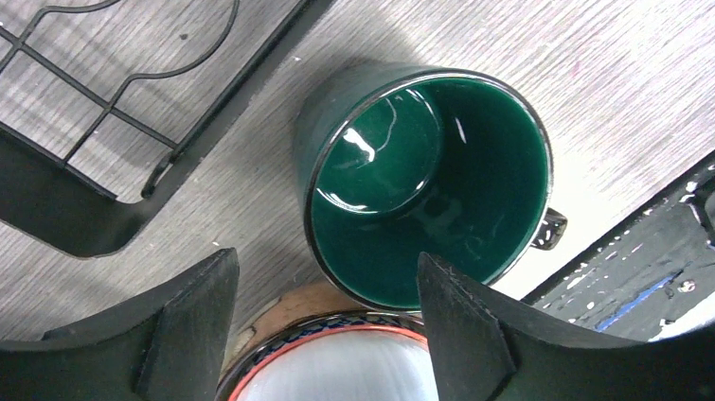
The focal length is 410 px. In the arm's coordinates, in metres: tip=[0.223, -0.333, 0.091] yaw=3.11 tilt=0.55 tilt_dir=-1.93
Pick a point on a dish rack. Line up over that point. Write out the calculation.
Dish rack: at (19, 182)
Where the gripper would land: (324, 257)
Gap right in the image ≈ -0.105 m
Gap up in the image ≈ 0.028 m
Image right, in the arm's axes = (cos(yaw), sin(yaw)) = (cos(3.11), sin(3.11)) = (-1.000, 0.032)
Image up, in the arm's axes = (-sin(yaw), cos(yaw)) = (-0.032, -1.000)
Move = gap right × image right + gap up × image up = -0.105 × (-1.000, 0.032) + 0.028 × (-0.032, -1.000) = (0.104, -0.031) m
Goal = tip + move = (0.223, -0.333) + (0.104, -0.031) = (0.327, -0.364) m
Distance to move = √(0.104² + (-0.031)²) = 0.109 m
Lined up before moving (within 0.02 m)? 0.109 ≥ 0.02, so no
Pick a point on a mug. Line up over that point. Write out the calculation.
Mug: at (423, 168)
Where the gripper would land: (324, 257)
Gap right in the image ≈ 0.065 m
Gap up in the image ≈ 0.013 m
Image right, in the arm's axes = (cos(yaw), sin(yaw)) = (cos(3.11), sin(3.11)) = (-1.000, 0.032)
Image up, in the arm's axes = (-sin(yaw), cos(yaw)) = (-0.032, -1.000)
Move = gap right × image right + gap up × image up = 0.065 × (-1.000, 0.032) + 0.013 × (-0.032, -1.000) = (-0.065, -0.011) m
Goal = tip + move = (0.223, -0.333) + (-0.065, -0.011) = (0.158, -0.344) m
Distance to move = √((-0.065)² + (-0.011)²) = 0.066 m
Lined up before moving (within 0.02 m)? 0.066 ≥ 0.02, so no
